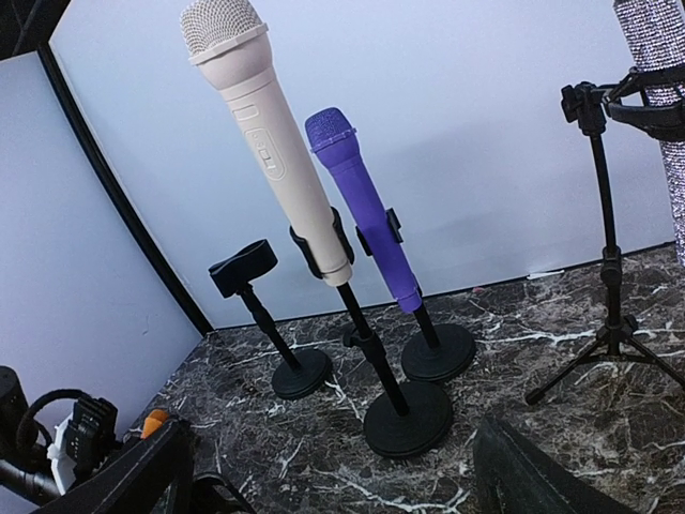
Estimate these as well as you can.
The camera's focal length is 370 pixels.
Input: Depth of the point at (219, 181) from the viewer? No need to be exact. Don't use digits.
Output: Seventy centimetres
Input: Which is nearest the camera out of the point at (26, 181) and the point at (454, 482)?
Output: The point at (454, 482)
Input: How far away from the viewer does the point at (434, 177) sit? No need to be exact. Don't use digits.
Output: Fifty-four centimetres
